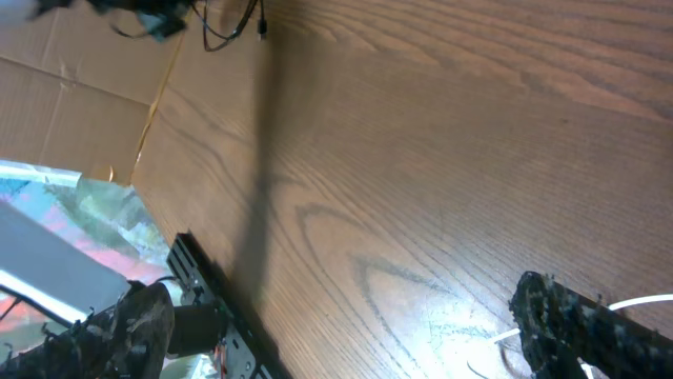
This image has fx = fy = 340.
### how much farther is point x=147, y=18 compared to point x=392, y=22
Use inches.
The gap is 5.2 inches.

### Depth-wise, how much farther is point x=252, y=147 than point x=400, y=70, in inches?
It's 6.1 inches deeper.

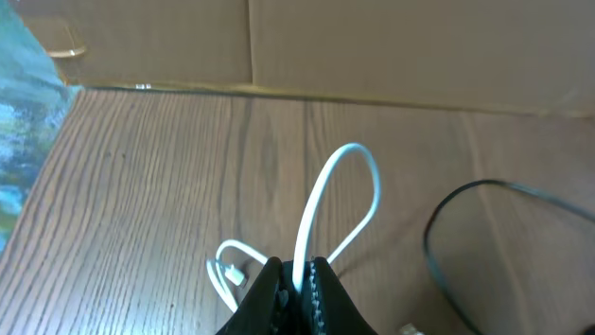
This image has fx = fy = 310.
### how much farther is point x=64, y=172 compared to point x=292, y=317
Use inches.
The gap is 8.6 inches.

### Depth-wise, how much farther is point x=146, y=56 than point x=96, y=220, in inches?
It's 1.9 inches deeper.

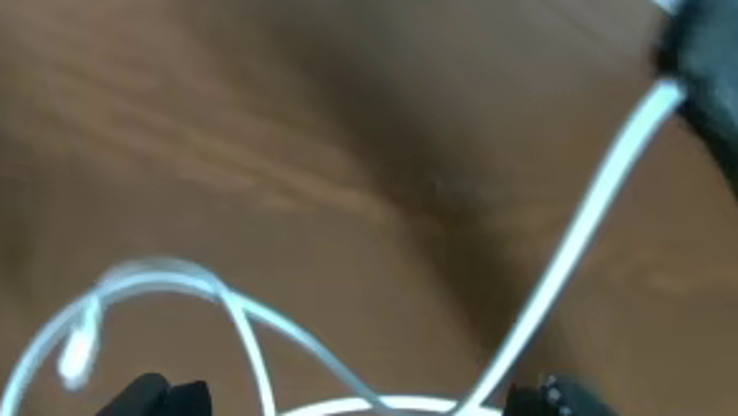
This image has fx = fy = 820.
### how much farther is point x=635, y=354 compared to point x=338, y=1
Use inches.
The gap is 5.4 inches.

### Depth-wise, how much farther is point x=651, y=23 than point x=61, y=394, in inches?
It's 21.8 inches deeper.

